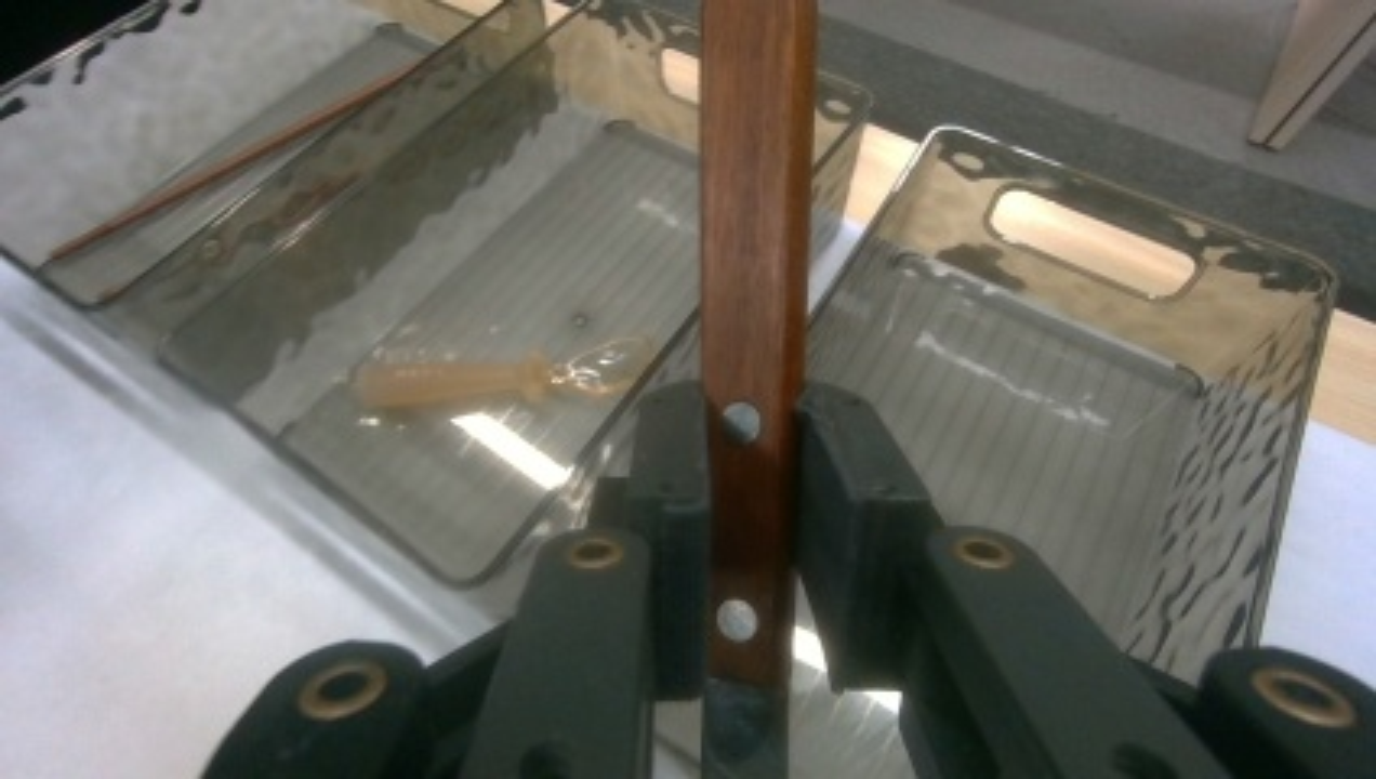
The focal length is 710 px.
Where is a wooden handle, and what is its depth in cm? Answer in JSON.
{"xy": [770, 40], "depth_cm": 7.7}
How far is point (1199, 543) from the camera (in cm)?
24.2
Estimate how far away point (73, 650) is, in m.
0.267
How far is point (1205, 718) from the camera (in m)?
0.057
